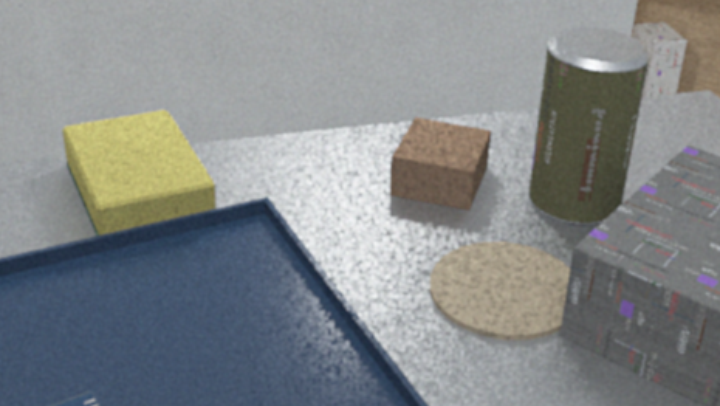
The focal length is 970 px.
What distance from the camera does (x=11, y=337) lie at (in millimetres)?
548

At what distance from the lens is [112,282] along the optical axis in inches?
23.20

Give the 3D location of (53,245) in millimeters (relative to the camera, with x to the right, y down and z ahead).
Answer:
(-188, 26, 625)

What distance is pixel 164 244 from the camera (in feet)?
2.045

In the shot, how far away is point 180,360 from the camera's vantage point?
53.4 centimetres

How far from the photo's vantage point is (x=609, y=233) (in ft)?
1.759

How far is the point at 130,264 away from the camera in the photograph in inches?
23.82

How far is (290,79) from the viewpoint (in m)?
0.911

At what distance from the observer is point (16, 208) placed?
659mm

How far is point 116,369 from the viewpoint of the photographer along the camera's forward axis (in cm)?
52.7
